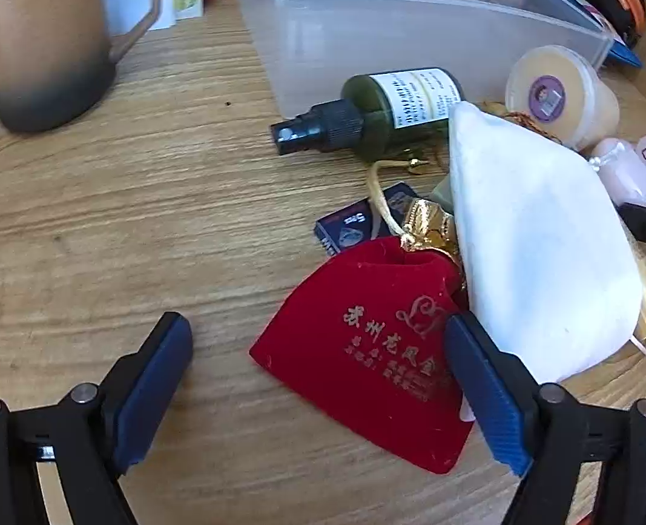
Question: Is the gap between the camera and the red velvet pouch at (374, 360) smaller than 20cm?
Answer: yes

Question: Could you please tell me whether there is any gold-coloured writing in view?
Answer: Yes, there is gold-coloured writing in view.

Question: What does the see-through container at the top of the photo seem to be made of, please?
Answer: It seems to be made of clear plastic.

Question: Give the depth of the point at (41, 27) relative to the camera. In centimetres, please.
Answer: about 10.9cm

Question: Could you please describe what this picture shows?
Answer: A robot gripper with blue-padded fingers is over a wood-grain table holding a red pouch, a white cloth item, a dark green bottle, a clear plastic container, part of a brown mug and other small items.

